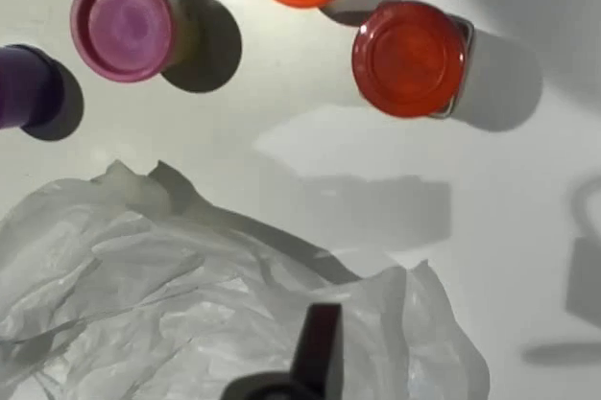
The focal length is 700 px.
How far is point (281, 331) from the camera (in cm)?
39.5
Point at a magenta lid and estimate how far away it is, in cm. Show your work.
Location: (122, 23)
Edges: (71, 26), (176, 26)
Span in pixels = 176 − 71 = 105 px
True span ≈ 5.0 cm
Depth = focal length × true span ÷ span in pixels = 700 × 5.0 ÷ 105 = 33.3 cm
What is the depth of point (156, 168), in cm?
40.3
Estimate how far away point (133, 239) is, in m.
0.371
